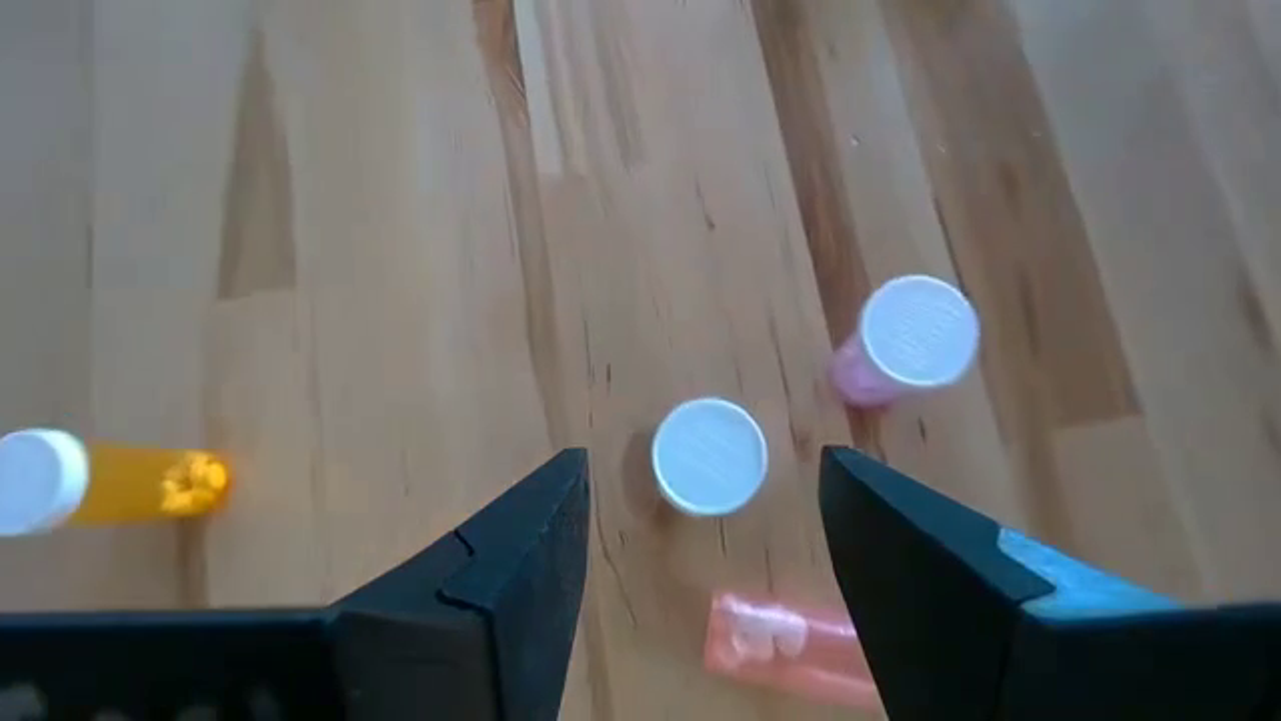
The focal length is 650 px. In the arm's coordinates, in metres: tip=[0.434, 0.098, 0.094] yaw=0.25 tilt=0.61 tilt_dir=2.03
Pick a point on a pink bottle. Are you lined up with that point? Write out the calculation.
Pink bottle: at (911, 343)
Going straight down, the gripper lands at: (727, 485)
Error right in the picture ≈ 0.043 m
Error up in the picture ≈ 0.030 m
Picture right, in the arm's axes = (cos(yaw), sin(yaw)) = (cos(0.25), sin(0.25)) = (0.969, 0.247)
Picture up, in the arm's axes = (-sin(yaw), cos(yaw)) = (-0.247, 0.969)
Move = error right × picture right + error up × picture up = 0.043 × (0.969, 0.247) + 0.030 × (-0.247, 0.969) = (0.034, 0.040) m
Goal = tip + move = (0.434, 0.098) + (0.034, 0.040) = (0.468, 0.138) m
Distance to move = √(0.034² + 0.040²) = 0.052 m
Lined up (within 0.02 m)? 0.052 ≥ 0.02, so no
